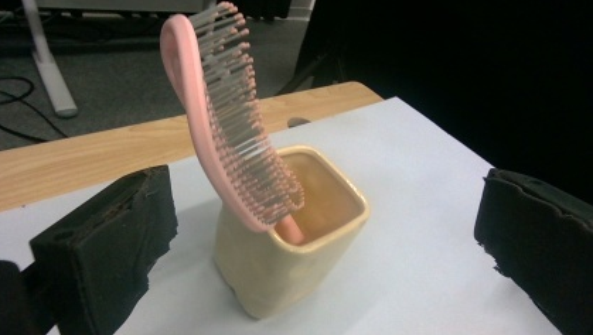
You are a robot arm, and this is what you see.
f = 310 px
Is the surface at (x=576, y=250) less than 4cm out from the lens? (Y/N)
N
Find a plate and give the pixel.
no plate visible
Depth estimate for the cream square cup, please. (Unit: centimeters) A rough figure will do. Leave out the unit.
17
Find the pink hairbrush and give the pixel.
(x=218, y=118)
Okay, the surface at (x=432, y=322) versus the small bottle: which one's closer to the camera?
no small bottle in view
